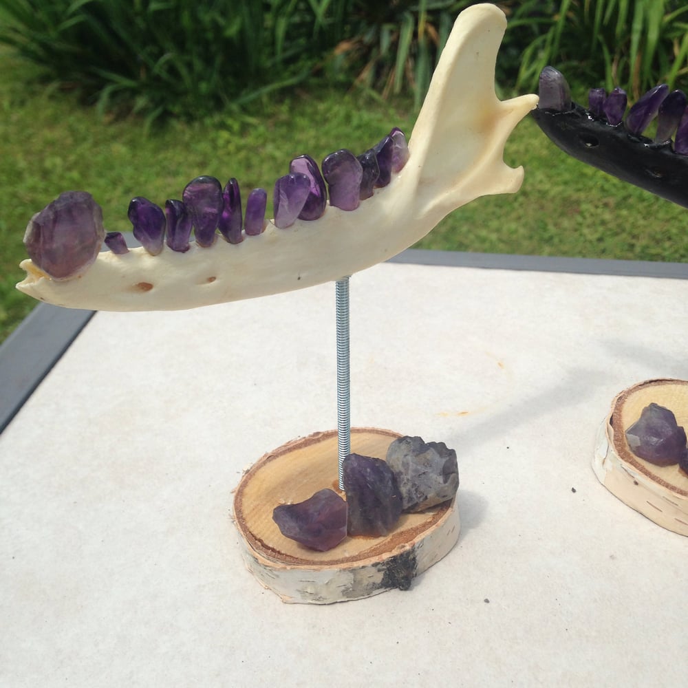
Depth ordering question: the threaded metal rod at pixel (344, 374) in front of the amethyst crystal at pixel (65, 235) relative to the camera?
A: No
B: Yes
=> A
Would the coyote jaw bone at pixel (339, 235) be more than 70cm from the camera in this shot?
A: Yes
B: No
=> B
I'd like the distance from the camera to the birch wood slice base at pixel (347, 556).
A: 53.8cm
B: 34.2cm
C: 84.6cm
D: 21.7cm
=> B
So how far away from us is the point at (678, 494) in this picture?
A: 51.1cm
B: 36.1cm
C: 25.5cm
D: 18.0cm
=> B
Find the distance between the gray rough stone at pixel (423, 472) and the camera.
A: 21.3cm
B: 34.7cm
C: 56.6cm
=> B
What's the range from the camera to the point at (165, 579)?
A: 36.1cm
B: 76.4cm
C: 17.1cm
=> A
Find the depth of the point at (475, 518).
A: 18.9cm
B: 76.7cm
C: 9.4cm
D: 38.1cm
=> D
